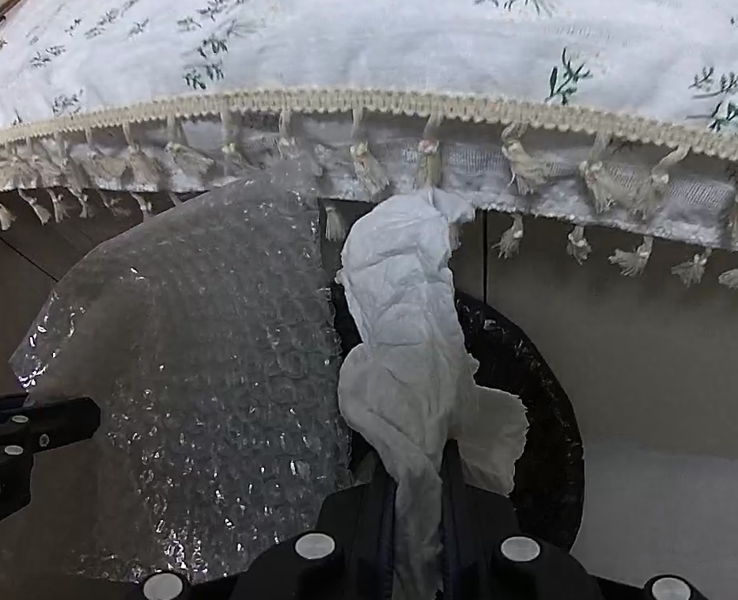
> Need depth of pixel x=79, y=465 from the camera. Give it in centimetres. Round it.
19 cm.
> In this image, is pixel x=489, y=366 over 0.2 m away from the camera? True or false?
True.
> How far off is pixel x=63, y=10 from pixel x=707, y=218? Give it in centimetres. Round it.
49 cm.
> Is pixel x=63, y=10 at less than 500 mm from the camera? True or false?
True.
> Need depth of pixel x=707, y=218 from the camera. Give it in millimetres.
163 mm.
